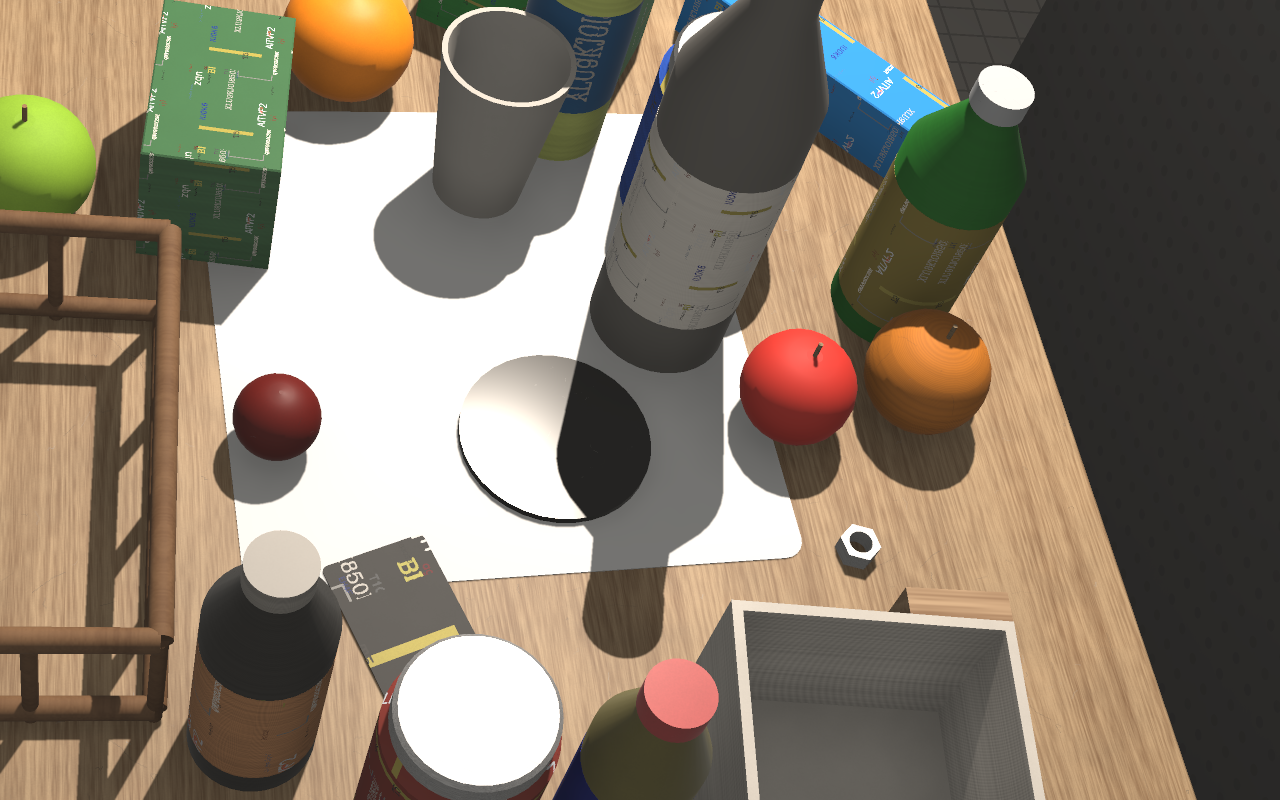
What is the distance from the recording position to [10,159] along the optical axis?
94.7cm

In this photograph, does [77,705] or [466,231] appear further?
[466,231]

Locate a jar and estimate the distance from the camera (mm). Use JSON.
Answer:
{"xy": [466, 726], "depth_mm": 760}

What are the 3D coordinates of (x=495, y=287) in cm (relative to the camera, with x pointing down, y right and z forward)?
(-6.1, -7.8, 104.7)

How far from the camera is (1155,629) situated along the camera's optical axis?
1.418 m

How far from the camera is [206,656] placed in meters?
0.777

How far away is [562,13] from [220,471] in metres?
0.301

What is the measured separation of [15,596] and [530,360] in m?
0.288

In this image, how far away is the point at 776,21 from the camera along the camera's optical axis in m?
0.863

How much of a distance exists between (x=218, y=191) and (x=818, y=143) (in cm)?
38.3

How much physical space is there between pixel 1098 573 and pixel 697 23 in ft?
1.195

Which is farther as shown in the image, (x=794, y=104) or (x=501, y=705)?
(x=794, y=104)

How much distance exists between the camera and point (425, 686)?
76.5 centimetres

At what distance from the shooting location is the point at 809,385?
99.1 cm

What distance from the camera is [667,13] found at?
1204mm

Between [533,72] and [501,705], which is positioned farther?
[533,72]

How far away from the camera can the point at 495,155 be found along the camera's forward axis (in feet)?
3.350

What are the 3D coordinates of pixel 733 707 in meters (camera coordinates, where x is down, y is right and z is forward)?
(0.134, 0.041, 0.844)
